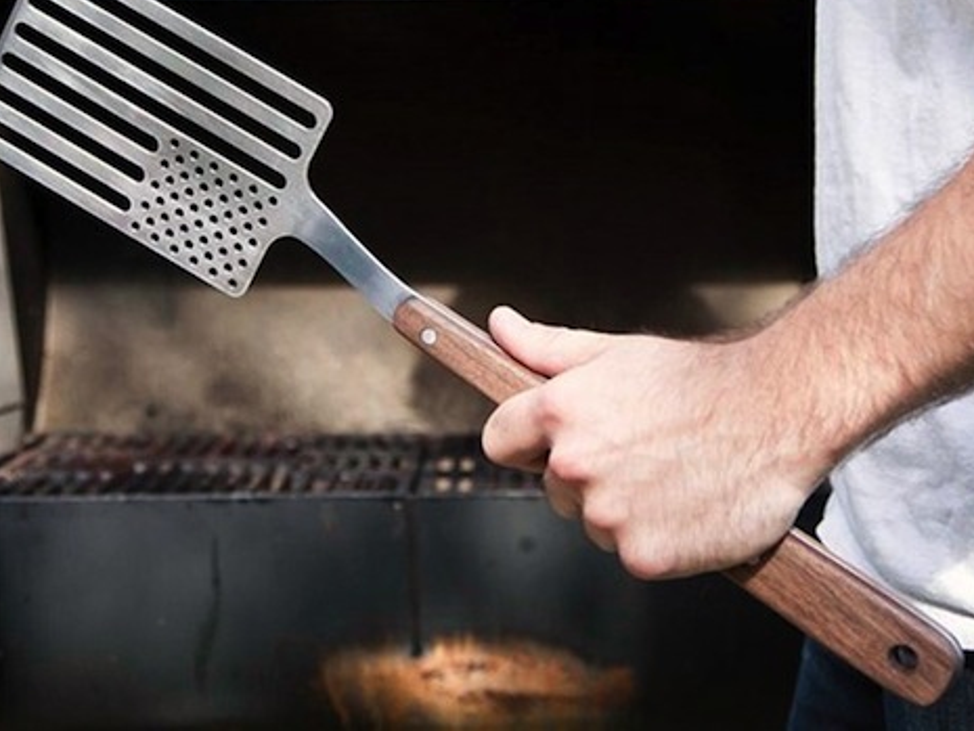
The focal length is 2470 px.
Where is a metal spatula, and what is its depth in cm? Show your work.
Position in the image: (246, 193)
Opposite edges: (11, 26), (949, 679)
Apparent size = √((949 − 11)² + (679 − 26)²) = 1143 px
Actual size ≈ 44.0 cm
Depth = focal length × actual size / apparent size = 2470 × 44.0 / 1143 = 95.1 cm
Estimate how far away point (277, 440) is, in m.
1.412
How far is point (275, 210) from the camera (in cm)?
93.9
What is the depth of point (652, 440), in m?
0.835
